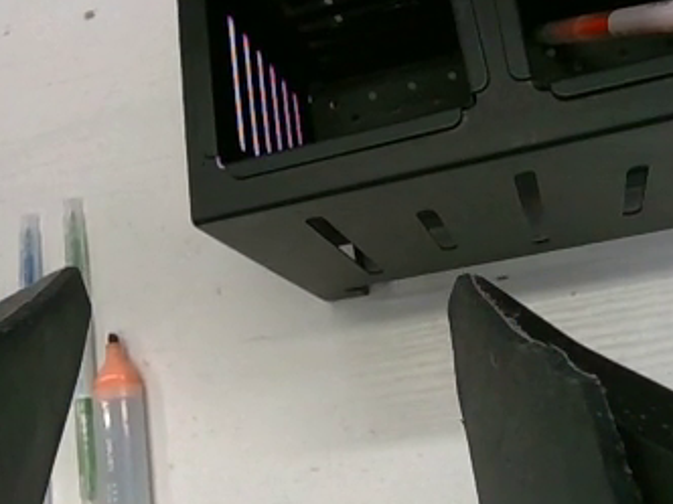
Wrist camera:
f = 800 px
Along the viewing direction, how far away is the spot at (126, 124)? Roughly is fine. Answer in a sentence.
That's 404 mm.
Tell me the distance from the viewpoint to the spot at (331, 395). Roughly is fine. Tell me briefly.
Around 341 mm.
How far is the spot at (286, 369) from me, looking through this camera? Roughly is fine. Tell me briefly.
Looks like 349 mm.
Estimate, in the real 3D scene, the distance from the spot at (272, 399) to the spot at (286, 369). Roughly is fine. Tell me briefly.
Just about 14 mm.
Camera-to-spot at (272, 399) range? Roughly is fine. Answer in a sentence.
The spot at (272, 399) sits about 348 mm away.
